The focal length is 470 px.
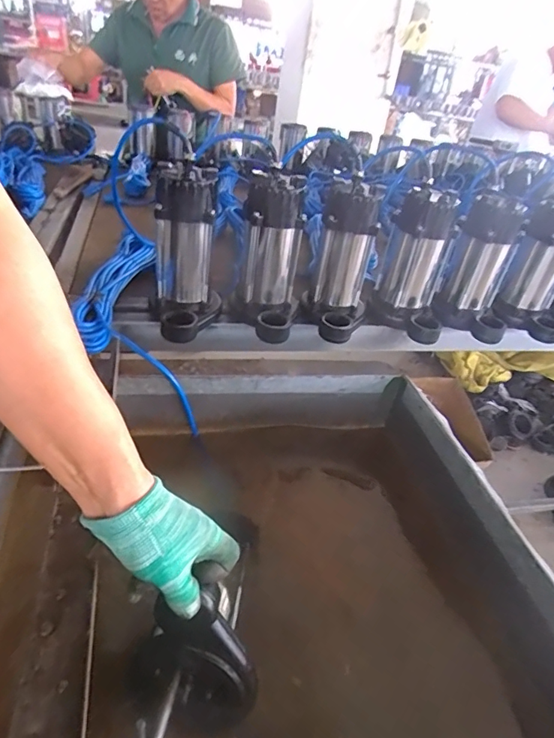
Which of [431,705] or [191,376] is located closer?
[431,705]

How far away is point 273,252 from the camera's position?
758 millimetres

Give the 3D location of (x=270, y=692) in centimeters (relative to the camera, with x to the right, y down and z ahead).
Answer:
(-0.7, 34.5, 49.7)

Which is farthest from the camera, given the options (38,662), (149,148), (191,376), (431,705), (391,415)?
(149,148)

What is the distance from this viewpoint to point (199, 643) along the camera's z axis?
0.419 m

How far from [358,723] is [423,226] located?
26.02 inches

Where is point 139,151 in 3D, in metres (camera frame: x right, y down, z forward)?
(-0.458, -0.725, 1.553)

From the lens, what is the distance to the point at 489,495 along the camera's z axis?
1.787ft

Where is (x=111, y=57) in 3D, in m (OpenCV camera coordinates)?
(-0.555, -1.043, 1.564)

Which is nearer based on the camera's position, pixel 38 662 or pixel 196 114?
pixel 38 662

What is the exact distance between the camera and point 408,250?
79.0 centimetres

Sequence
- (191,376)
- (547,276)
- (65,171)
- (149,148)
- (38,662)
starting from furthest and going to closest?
(149,148)
(65,171)
(547,276)
(191,376)
(38,662)

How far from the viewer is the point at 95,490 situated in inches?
14.32

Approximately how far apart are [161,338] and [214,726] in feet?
1.740

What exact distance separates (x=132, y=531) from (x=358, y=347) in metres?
0.598

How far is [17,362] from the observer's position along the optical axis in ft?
1.099

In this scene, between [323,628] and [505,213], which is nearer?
[323,628]

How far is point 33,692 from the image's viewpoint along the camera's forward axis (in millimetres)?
327

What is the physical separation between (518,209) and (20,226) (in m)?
0.749

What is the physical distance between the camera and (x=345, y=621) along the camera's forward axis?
21.31 inches

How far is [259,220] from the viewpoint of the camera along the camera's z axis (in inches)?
27.53

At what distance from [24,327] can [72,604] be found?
0.226 metres

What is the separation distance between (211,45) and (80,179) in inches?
26.70
